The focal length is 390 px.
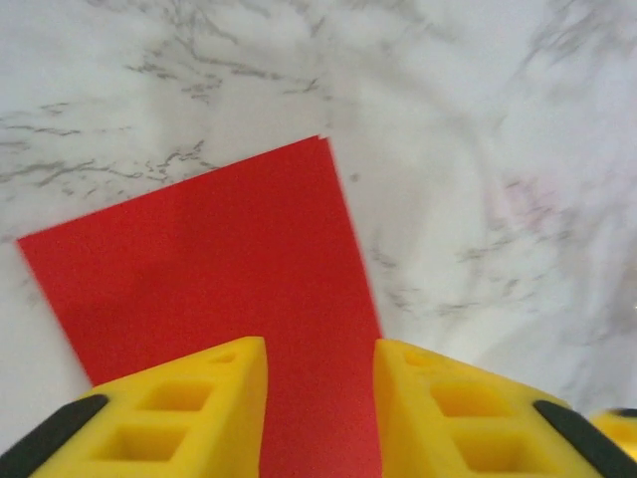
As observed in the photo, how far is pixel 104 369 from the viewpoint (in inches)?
4.17

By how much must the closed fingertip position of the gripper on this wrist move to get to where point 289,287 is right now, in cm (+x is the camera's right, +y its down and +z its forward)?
(-1.1, -1.2, 4.3)

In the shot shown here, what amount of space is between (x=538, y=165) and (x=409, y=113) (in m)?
0.113

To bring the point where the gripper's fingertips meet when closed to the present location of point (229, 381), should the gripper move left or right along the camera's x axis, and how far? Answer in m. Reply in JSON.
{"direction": "left", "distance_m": 0.017}

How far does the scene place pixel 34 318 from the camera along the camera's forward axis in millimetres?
97

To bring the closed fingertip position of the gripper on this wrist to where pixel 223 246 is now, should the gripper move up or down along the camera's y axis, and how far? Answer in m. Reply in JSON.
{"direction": "up", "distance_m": 0.027}

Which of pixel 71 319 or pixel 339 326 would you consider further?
pixel 339 326

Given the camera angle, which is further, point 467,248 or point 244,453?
point 467,248

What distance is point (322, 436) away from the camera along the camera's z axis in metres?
0.150

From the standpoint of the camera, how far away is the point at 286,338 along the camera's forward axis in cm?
13.8

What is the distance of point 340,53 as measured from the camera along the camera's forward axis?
14.4cm

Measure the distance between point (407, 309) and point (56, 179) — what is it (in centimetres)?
13.8

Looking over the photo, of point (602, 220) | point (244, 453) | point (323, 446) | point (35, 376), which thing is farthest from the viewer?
point (602, 220)

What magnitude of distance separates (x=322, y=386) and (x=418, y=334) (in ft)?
0.178

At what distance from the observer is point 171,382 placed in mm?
71

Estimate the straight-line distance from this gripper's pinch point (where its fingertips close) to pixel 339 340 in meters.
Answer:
0.058

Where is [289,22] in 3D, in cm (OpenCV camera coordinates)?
(-1.0, -7.3, 13.1)

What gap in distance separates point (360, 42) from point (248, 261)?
9.4cm

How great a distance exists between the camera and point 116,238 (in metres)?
0.106

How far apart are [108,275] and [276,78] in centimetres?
8.1

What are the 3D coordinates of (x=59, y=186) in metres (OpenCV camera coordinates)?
(-0.065, -0.013, 0.098)

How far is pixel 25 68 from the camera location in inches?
3.64

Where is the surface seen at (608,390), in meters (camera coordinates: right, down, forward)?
(0.239, 0.126, 0.316)

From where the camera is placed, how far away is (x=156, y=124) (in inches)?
4.33

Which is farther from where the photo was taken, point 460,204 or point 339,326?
point 460,204

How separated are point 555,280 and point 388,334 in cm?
15.1

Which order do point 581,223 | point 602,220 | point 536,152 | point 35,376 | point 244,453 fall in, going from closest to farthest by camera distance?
point 244,453 → point 35,376 → point 536,152 → point 581,223 → point 602,220
